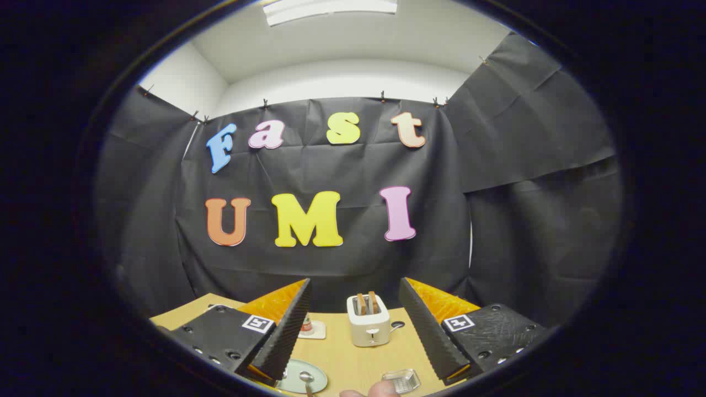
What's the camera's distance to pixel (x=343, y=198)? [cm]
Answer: 89 cm.
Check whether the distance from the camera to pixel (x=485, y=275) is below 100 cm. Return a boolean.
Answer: True
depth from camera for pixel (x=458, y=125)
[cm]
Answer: 81 cm.
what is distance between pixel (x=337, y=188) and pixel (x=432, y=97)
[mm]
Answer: 1034 mm.
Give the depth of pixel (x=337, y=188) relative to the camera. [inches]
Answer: 35 in.
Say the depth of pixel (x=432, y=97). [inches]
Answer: 39 in.
